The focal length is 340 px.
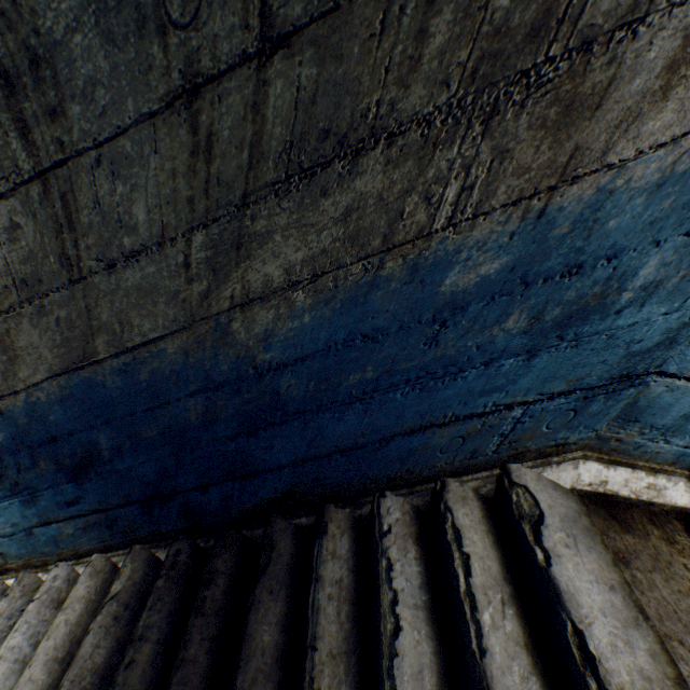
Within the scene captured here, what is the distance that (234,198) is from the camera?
96 cm

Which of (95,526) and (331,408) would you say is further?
(95,526)

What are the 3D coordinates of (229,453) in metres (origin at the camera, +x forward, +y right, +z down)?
(1.57, -0.53, 0.49)

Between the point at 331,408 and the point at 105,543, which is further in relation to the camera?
the point at 105,543

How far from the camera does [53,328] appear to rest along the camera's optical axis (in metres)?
1.21

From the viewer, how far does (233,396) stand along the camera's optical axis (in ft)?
4.51

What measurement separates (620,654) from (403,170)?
1532mm

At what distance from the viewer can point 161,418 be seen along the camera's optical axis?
1.45 m

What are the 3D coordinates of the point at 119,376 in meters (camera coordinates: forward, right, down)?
(1.33, -0.87, 0.12)

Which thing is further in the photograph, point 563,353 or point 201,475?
point 201,475

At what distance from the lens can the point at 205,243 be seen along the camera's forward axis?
1031 mm

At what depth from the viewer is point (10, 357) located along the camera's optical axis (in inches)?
50.7

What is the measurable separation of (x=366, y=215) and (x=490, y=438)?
108cm

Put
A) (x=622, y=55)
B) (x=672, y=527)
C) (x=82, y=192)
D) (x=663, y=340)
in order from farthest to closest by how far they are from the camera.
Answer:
(x=672, y=527) > (x=663, y=340) > (x=82, y=192) > (x=622, y=55)

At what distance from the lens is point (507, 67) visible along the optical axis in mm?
790

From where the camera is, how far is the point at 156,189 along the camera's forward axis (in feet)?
3.10

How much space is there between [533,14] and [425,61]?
23cm

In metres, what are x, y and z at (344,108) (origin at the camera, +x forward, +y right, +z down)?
(0.84, 0.00, -0.57)

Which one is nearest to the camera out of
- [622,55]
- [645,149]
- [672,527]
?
[622,55]

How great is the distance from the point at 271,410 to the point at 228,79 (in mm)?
1076

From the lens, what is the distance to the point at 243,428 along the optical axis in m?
1.48

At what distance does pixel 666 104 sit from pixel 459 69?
507mm

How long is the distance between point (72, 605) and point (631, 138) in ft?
10.3
